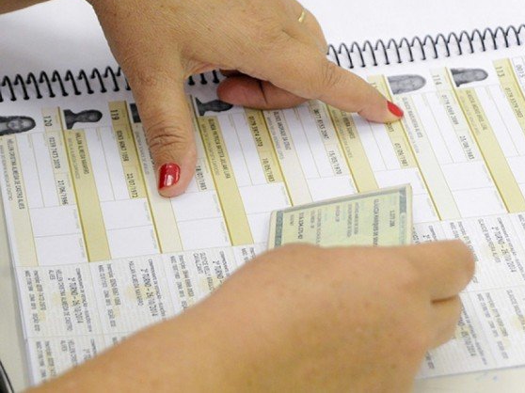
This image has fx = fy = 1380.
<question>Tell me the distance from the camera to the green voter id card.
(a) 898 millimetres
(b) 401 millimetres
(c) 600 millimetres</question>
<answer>(c) 600 millimetres</answer>
